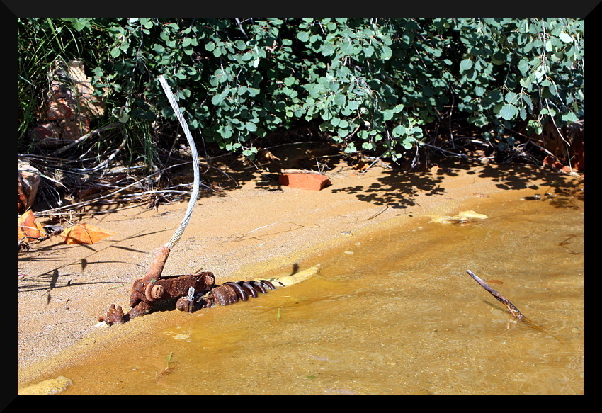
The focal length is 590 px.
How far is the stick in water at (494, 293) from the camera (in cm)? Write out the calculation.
Opposite edges: (468, 269), (522, 318)
True size ≈ 36.1 cm
Apparent size = √((522 − 468)² + (318 − 269)²) = 73 px
Depth = focal length × true size / apparent size = 590 × 36.1 / 73 = 291.8 cm
